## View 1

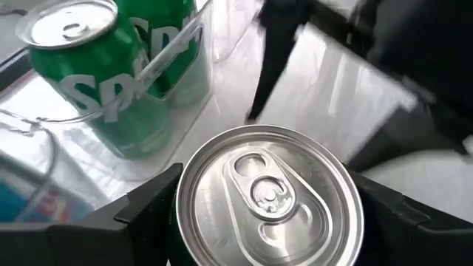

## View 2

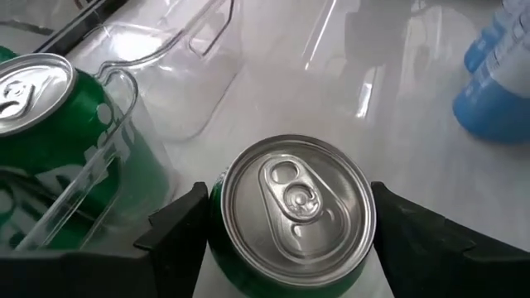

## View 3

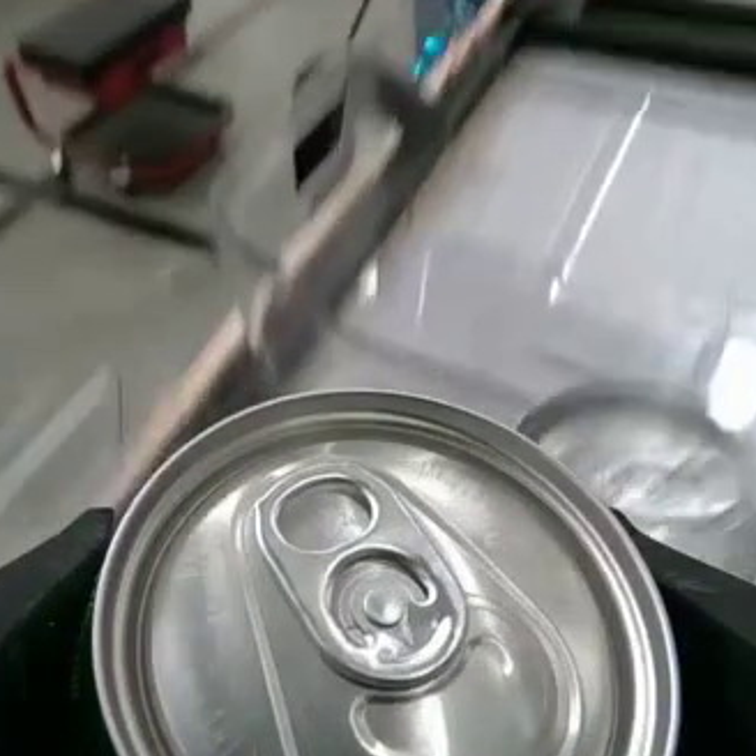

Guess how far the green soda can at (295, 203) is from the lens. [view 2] 9.3 cm
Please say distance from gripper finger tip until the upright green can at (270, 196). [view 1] 3.2 cm
